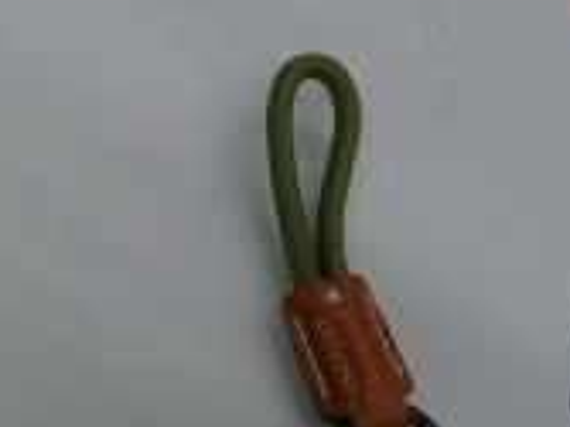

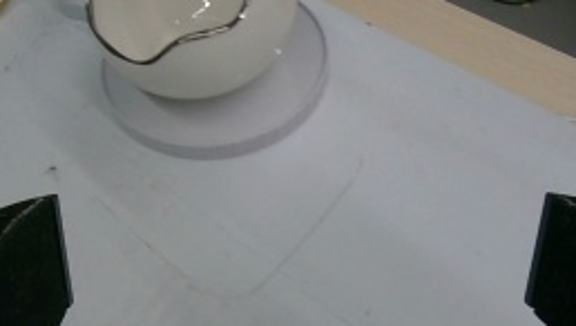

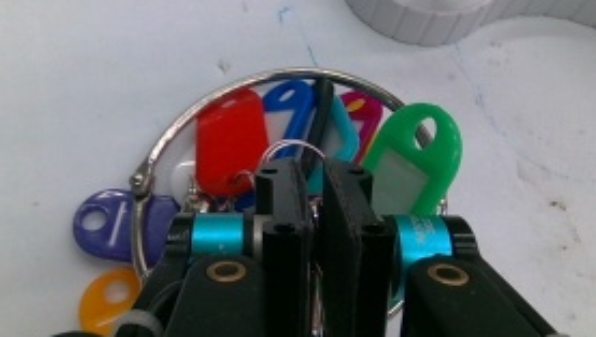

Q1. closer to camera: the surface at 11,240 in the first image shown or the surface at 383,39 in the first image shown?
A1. The surface at 11,240 in the first image shown

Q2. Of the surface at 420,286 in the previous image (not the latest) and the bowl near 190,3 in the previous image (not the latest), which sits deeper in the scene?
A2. The bowl near 190,3 in the previous image (not the latest)

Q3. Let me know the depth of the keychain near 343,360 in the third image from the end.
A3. 18.2 centimetres

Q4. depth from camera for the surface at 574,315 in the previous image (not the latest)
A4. 8.7 centimetres

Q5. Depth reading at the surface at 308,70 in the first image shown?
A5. 21.5 centimetres

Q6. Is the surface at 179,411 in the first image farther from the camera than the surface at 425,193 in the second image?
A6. No

